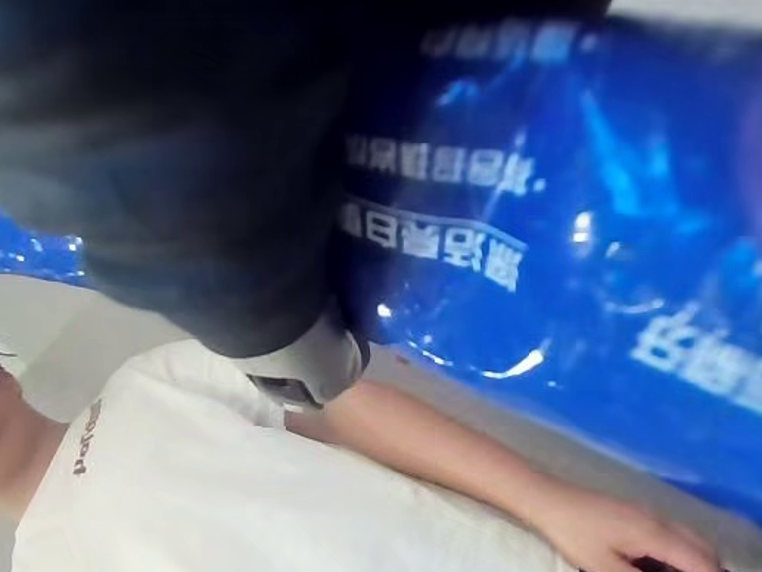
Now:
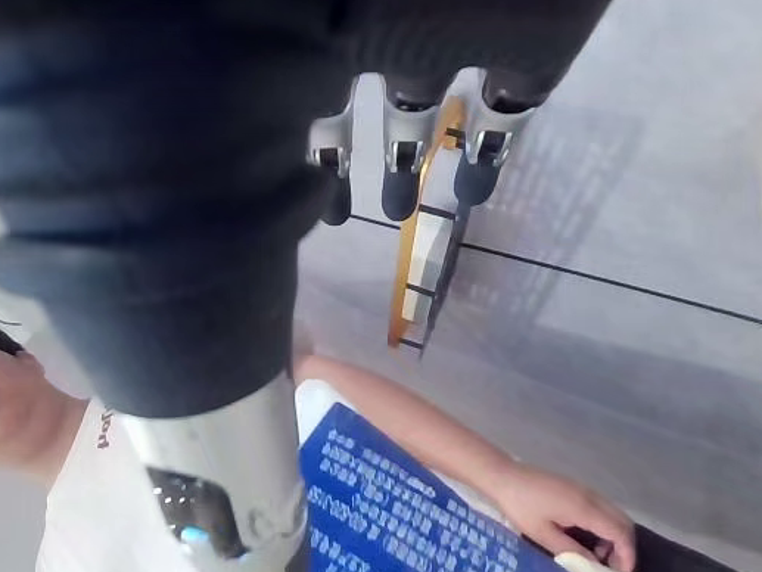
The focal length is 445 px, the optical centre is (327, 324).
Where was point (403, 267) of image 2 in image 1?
hidden
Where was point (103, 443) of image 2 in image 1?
[80, 468]
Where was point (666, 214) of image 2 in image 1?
hidden
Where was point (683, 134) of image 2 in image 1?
out of view
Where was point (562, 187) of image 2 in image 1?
hidden
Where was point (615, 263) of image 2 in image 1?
hidden
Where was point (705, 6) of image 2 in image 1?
out of view
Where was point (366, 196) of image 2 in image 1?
hidden
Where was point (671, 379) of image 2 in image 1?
hidden
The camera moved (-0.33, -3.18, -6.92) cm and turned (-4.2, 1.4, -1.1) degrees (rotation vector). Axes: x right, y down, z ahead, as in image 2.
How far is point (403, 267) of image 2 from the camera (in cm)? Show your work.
Same point in image 1: hidden, so can't triangulate
Estimated depth ≈ 38.2 cm
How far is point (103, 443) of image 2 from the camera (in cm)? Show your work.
Same point in image 1: (80, 468)
Lens distortion: small
With the camera's turn undone = (80, 468) rotated by (4.2, -1.4, 1.1) degrees = (68, 430)
Parallax in x = 68 − 103 = -35 px
Pixels from centre = 68 − 327 = -259 px
Depth = (focal length × move right − pixels from centre × move ahead) / parallax = (445 × (-0.33) − (-259) × (-6.92)) / (-35) = (-146.85 − 1792.28) / (-35) = -1939.13 / (-35) = 55.4 cm
